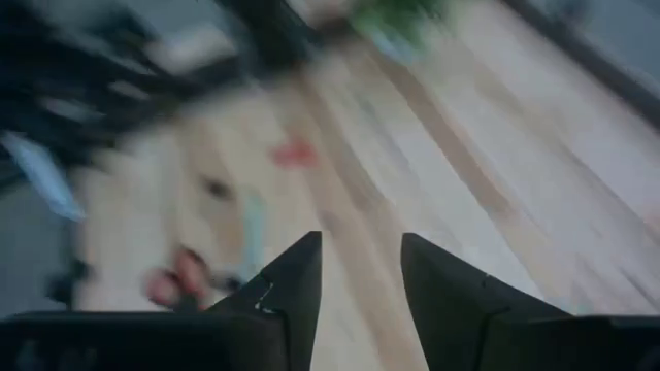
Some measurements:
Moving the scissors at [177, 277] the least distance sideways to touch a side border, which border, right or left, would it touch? left
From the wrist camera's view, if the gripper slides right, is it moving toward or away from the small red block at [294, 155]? away from
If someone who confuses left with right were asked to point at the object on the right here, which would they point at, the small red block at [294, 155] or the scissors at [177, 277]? the scissors
